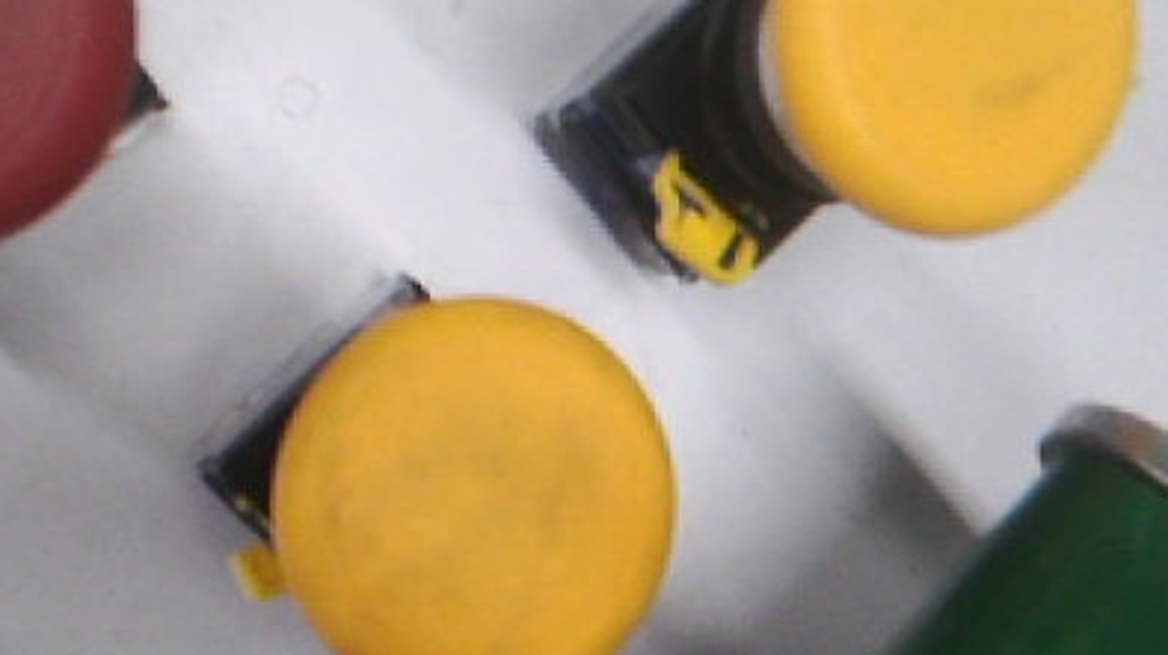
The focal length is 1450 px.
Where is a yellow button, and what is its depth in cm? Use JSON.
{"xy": [472, 487], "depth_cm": 13.3}
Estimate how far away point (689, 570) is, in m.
0.22
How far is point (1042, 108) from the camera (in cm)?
14.2
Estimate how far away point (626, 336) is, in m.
0.21
